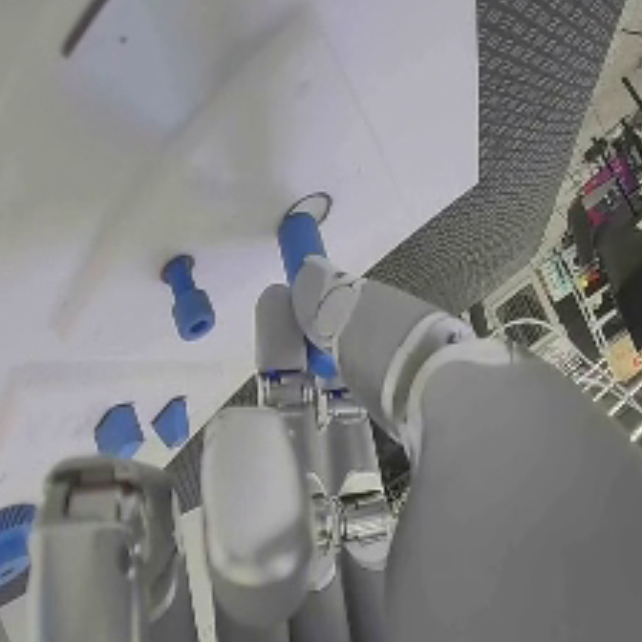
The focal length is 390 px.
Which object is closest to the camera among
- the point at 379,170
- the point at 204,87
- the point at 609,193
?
the point at 204,87

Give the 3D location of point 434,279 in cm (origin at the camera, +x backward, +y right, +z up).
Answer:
(-36.4, 10.7, 3.4)

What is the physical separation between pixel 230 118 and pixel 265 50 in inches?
0.69

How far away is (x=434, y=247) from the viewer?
29.6 cm

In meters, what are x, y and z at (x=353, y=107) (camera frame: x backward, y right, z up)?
(-0.128, 0.009, 0.058)

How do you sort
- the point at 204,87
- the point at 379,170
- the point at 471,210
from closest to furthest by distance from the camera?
the point at 204,87
the point at 379,170
the point at 471,210

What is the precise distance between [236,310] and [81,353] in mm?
73

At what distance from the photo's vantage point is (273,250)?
0.167m

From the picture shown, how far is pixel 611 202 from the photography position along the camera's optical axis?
1.951 metres

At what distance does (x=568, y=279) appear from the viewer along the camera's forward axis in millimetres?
3021

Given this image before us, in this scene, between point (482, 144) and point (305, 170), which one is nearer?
point (305, 170)

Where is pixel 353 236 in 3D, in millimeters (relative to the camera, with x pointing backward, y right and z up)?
(-199, 16, 35)

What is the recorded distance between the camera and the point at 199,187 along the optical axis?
0.377ft

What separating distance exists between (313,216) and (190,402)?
0.423 feet

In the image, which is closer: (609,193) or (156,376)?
(156,376)

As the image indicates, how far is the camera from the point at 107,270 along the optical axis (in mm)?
115

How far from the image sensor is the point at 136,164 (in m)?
0.094

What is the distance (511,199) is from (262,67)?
0.268 m

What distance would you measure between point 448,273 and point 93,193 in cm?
33.9

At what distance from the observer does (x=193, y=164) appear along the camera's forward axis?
10.7 cm

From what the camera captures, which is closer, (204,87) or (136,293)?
(204,87)

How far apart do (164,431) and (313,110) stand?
0.161 metres

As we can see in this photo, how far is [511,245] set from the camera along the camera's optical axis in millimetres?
426
